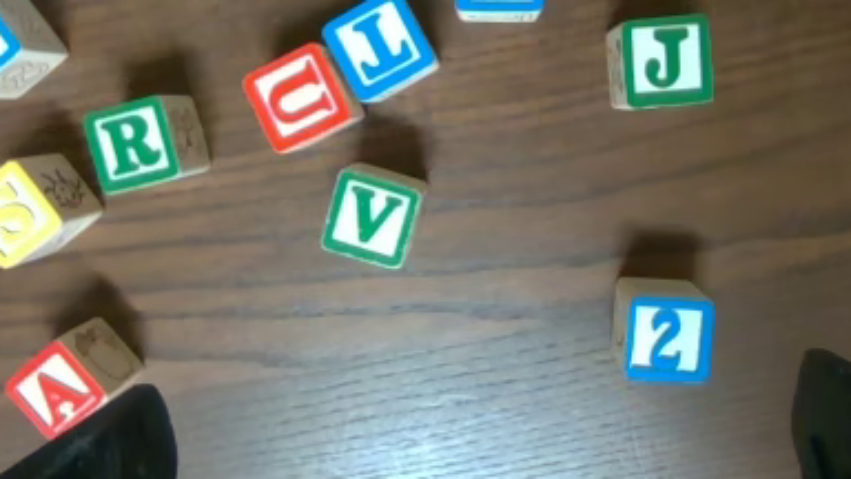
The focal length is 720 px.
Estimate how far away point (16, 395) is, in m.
0.264
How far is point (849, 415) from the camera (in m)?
0.078
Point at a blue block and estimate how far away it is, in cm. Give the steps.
Location: (375, 41)
Edges: (358, 8), (402, 87)
Size in the image = √((402 − 358)² + (87 − 8)²) = 90 px
True size ≈ 3.1 cm
Depth = focal length × true size / size in the image = 720 × 3.1 / 90 = 24.8 cm
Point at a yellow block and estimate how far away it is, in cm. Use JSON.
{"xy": [7, 213], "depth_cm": 25.8}
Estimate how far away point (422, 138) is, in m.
0.281
